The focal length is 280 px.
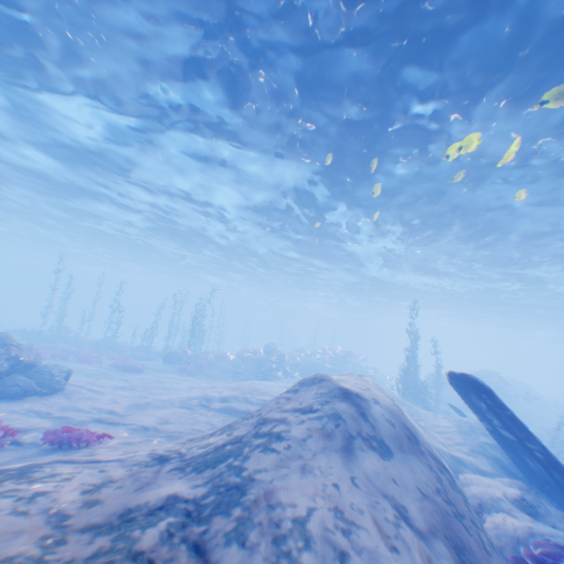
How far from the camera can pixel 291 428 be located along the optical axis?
4691 mm

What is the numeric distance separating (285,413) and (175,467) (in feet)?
6.40

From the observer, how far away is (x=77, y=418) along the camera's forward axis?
31.2ft

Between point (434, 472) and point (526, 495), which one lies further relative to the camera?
point (526, 495)

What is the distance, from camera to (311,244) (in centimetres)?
2505

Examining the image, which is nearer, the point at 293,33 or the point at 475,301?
the point at 293,33

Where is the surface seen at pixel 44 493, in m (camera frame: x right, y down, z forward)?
(-3.01, 2.67, 3.57)

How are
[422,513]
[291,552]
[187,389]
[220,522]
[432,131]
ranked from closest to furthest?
[291,552], [220,522], [422,513], [432,131], [187,389]

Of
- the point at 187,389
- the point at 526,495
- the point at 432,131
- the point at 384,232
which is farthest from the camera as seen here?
the point at 384,232

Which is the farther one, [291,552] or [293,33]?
[293,33]

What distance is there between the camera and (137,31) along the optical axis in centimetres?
906

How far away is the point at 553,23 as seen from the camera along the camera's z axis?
23.1ft

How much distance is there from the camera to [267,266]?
3519cm

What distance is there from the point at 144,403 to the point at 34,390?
423 cm

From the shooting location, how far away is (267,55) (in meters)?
9.09

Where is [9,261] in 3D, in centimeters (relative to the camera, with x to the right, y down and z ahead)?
(-7556, -574, 7812)

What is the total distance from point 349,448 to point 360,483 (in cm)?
59

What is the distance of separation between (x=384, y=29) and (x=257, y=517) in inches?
439

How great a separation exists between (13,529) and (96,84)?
14484 mm

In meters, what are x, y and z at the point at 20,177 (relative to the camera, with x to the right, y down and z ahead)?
(-20.20, -8.07, 21.80)

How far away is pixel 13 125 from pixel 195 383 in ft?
58.9

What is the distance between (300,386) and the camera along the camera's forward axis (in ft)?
20.4

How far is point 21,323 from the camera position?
1636 inches
